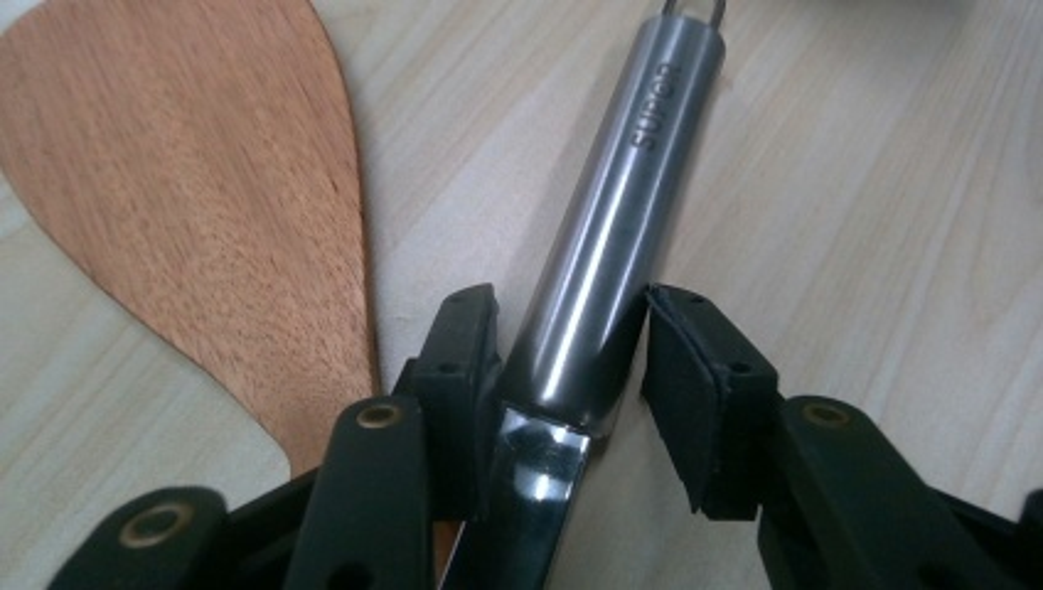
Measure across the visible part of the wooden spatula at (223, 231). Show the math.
Actual size ≈ 6.2 cm
Opposite edges: (59, 244), (363, 221)
Size in the image = √((363 - 59)² + (244 - 221)²) = 305 px
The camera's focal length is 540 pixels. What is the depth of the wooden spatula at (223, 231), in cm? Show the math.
Depth = focal length · actual size / size in the image = 540 · 6.2 / 305 = 11.0 cm
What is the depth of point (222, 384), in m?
0.105
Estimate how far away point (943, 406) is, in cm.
11.7
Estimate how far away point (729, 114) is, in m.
0.137
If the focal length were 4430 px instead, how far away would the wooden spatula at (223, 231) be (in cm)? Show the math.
Depth = focal length · actual size / size in the image = 4430 · 6.2 / 305 = 90.1 cm
